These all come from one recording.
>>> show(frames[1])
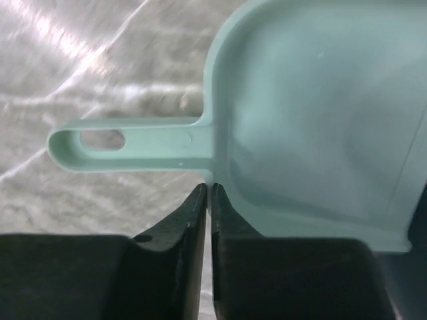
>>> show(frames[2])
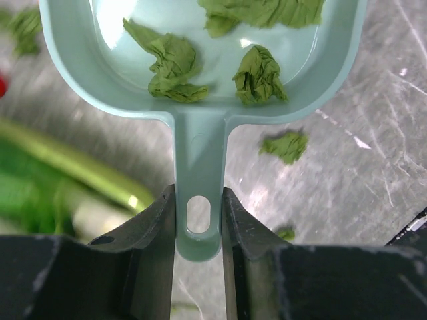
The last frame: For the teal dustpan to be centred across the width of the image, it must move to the right.
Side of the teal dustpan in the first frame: right.
